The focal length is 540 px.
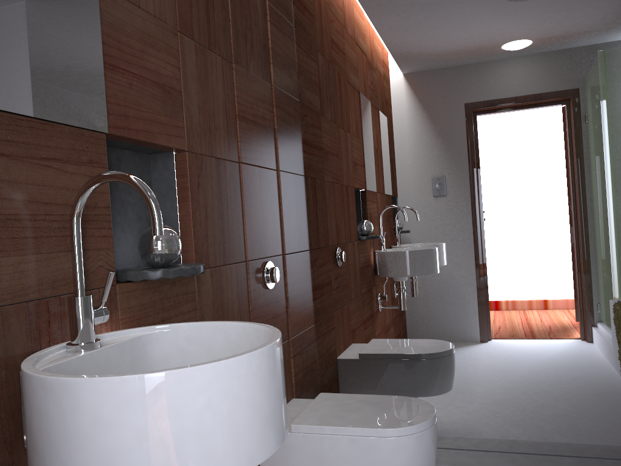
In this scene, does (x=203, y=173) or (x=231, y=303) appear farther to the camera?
(x=231, y=303)

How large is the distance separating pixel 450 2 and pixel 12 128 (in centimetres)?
174

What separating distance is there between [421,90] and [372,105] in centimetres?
20

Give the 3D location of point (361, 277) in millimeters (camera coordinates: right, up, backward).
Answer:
(213, -185, -2236)

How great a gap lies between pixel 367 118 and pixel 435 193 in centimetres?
41

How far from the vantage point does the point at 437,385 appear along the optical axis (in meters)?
2.15

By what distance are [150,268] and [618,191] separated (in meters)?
1.64

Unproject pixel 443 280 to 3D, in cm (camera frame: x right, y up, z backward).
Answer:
(53, -19, -213)

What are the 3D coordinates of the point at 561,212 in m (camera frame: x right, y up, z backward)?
(0.93, 0.08, -1.99)

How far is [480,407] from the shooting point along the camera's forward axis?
82.7 inches

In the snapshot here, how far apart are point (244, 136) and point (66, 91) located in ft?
2.57

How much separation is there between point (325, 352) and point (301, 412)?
1.73 ft

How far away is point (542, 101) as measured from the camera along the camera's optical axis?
6.56 feet

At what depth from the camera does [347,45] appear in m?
2.23

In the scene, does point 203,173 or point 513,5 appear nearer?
point 203,173

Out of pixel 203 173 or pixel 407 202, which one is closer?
pixel 203 173

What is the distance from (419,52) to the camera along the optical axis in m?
2.14

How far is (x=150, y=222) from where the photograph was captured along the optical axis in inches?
57.0

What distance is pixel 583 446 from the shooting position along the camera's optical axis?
6.53ft

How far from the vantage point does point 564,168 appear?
1.98 metres

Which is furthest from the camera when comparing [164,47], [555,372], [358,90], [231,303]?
[358,90]

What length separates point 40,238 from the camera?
0.95 meters

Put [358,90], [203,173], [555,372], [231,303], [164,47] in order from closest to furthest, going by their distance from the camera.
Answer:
[164,47] → [203,173] → [231,303] → [555,372] → [358,90]
